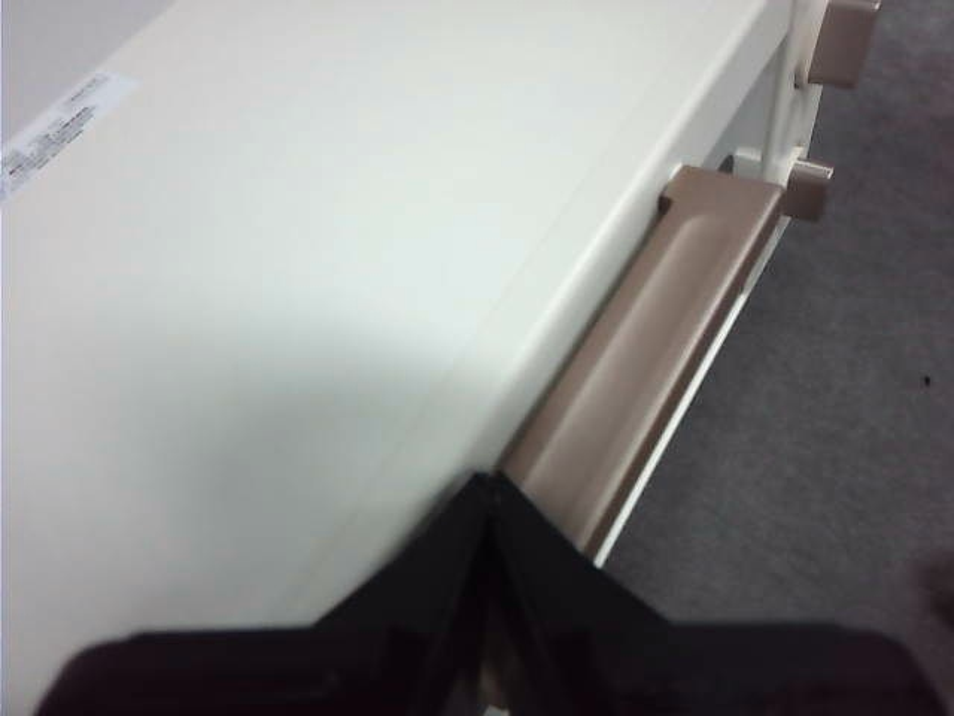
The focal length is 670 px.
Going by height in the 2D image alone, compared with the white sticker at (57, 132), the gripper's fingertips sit lower.
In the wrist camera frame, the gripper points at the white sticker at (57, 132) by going up.
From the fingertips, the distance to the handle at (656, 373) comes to 1.8 inches.
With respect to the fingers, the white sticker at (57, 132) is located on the left.
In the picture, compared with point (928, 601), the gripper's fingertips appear higher.
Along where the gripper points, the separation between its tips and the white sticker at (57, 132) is 5.0 inches.
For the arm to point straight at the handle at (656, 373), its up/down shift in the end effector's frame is 0.8 inches up.
